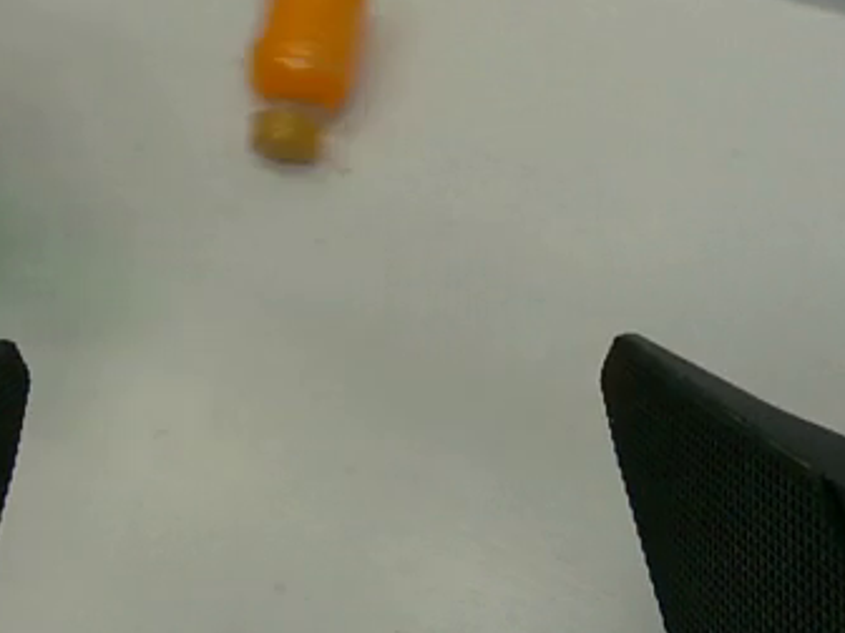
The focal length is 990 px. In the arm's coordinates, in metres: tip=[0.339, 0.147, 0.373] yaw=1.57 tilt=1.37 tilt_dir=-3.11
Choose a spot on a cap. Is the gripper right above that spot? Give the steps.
Cap: at (285, 134)
Spot straight below the gripper: (433, 613)
Offset right in the image ≈ -0.070 m
Offset up in the image ≈ 0.253 m
Image right, in the arm's axes = (cos(yaw), sin(yaw)) = (cos(1.57), sin(1.57)) = (0.001, 1.000)
Image up, in the arm's axes = (-sin(yaw), cos(yaw)) = (-1.000, 0.001)
Move = offset right × image right + offset up × image up = -0.070 × (0.001, 1.000) + 0.253 × (-1.000, 0.001) = (-0.253, -0.070) m
Target = tip + move = (0.339, 0.147) + (-0.253, -0.070) = (0.086, 0.077) m
Length of the move = √((-0.253)² + (-0.070)²) = 0.263 m
Lined up (within 0.02 m)? 0.263 ≥ 0.02, so no
